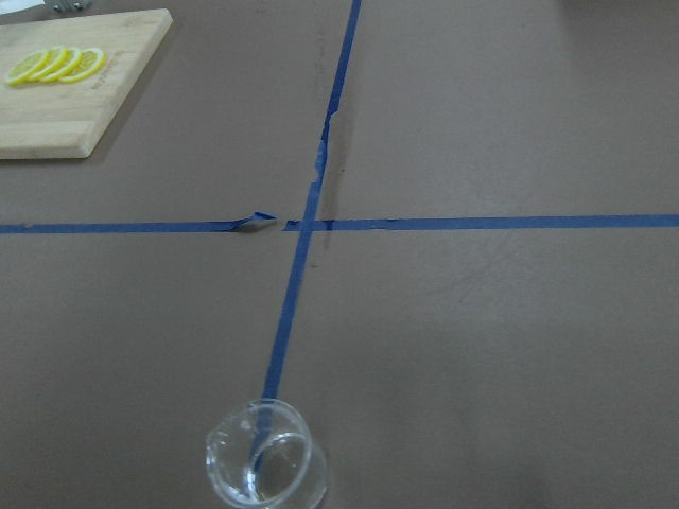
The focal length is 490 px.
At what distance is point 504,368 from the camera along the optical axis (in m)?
0.294

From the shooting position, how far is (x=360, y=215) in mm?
380

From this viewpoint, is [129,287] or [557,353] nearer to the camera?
[557,353]

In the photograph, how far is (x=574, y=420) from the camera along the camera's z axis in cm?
27.1

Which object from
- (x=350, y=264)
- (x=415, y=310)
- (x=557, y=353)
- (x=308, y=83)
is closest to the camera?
(x=557, y=353)

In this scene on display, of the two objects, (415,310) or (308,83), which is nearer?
(415,310)

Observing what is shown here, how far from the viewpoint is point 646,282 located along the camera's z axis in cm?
30.9

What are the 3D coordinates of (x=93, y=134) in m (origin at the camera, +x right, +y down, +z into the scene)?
(-0.243, -0.117, 0.482)

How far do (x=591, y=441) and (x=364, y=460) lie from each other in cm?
12.3

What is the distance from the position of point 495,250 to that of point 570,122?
143mm

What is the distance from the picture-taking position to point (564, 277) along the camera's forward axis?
321mm

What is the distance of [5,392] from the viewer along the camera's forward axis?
34.4cm

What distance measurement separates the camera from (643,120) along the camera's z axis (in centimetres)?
38.7

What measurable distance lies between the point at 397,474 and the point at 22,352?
0.285 m

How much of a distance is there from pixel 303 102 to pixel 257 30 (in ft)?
0.506

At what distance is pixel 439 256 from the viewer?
1.138 feet

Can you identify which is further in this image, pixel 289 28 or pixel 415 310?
pixel 289 28

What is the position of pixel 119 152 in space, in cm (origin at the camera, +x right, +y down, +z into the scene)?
(-21.5, -9.8, 47.7)

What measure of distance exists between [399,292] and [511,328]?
75 millimetres

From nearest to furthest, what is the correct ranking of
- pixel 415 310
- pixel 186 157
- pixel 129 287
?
pixel 415 310 → pixel 129 287 → pixel 186 157

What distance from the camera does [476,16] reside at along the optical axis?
505mm

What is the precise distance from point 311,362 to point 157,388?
0.105 metres

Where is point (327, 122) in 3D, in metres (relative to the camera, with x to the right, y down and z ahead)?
(-0.012, -0.119, 0.449)
